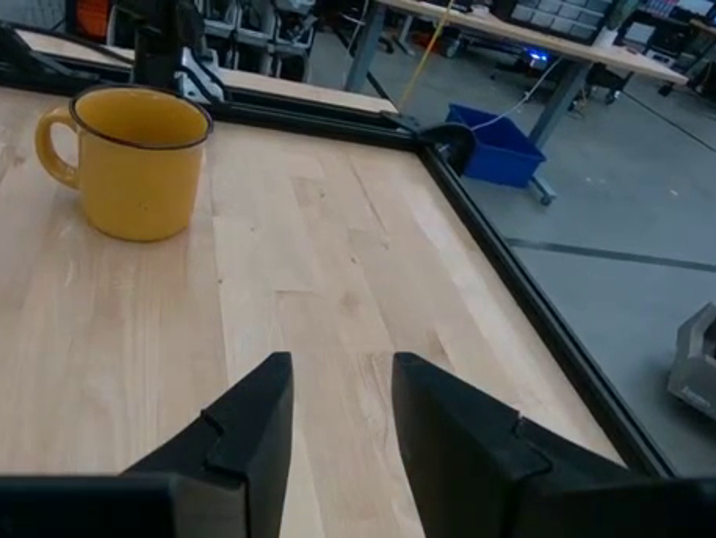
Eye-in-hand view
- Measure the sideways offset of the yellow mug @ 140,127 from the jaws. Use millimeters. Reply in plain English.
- Approximately 146 millimetres left.
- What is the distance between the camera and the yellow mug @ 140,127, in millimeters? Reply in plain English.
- It's 453 millimetres away.
